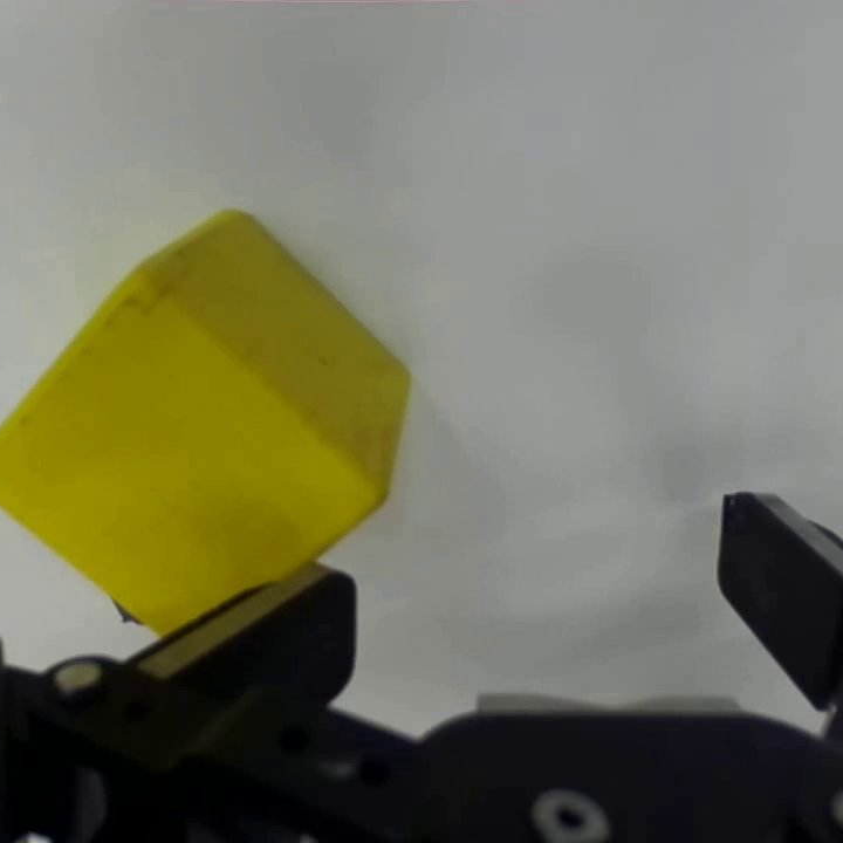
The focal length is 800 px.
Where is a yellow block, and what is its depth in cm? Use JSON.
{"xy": [179, 433], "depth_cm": 12.2}
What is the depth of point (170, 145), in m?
0.151
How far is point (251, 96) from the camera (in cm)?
14.6
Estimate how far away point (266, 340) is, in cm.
12.6
